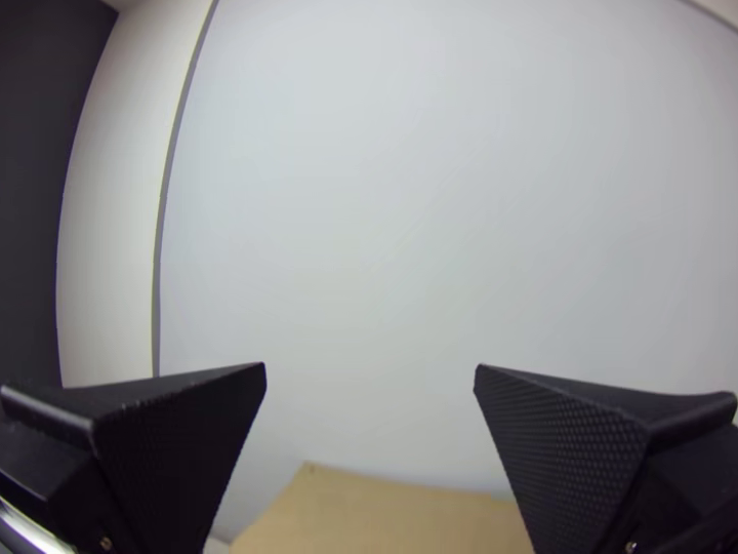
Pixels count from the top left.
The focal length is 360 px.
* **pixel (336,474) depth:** 59 cm
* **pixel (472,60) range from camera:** 57 cm
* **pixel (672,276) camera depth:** 49 cm
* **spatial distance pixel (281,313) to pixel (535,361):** 47 cm
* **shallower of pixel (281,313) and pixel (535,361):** pixel (535,361)
